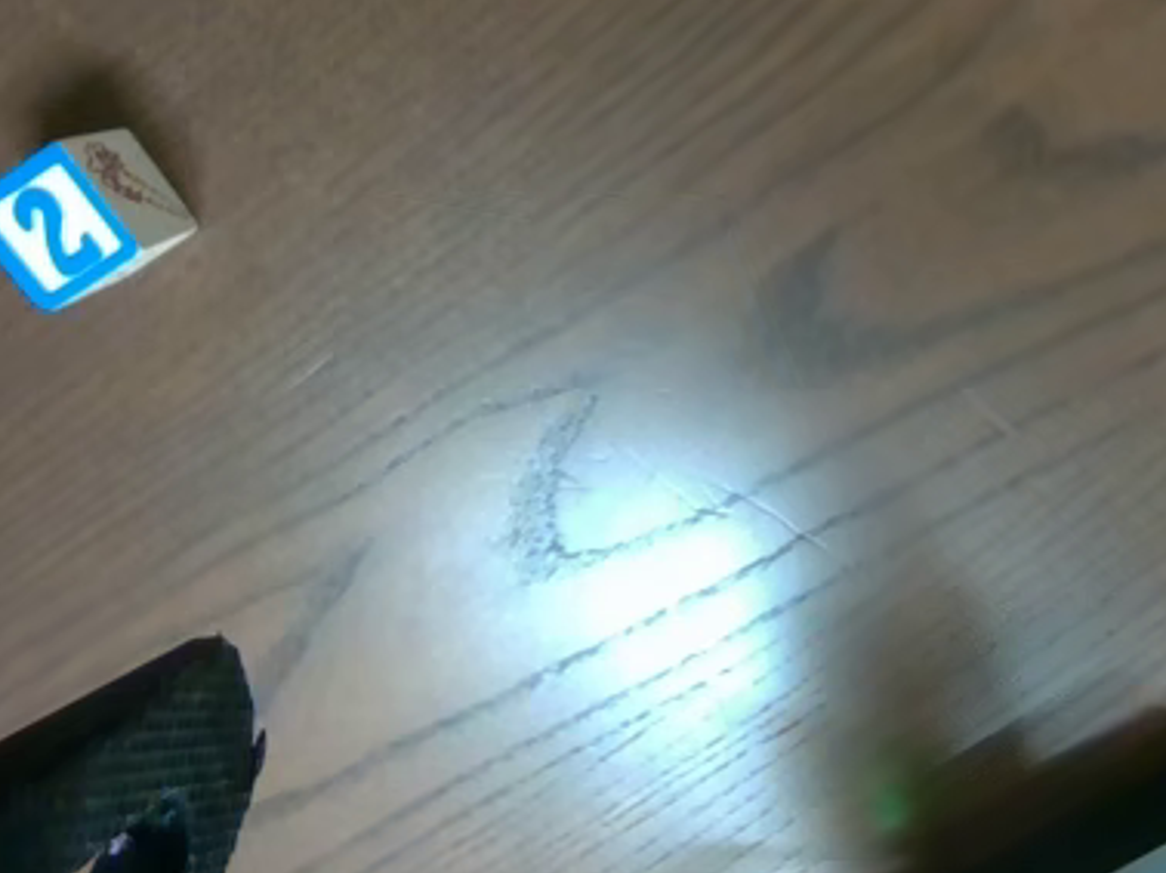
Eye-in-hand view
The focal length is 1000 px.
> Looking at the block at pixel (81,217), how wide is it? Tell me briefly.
The span of the block at pixel (81,217) from edge to edge is 4cm.
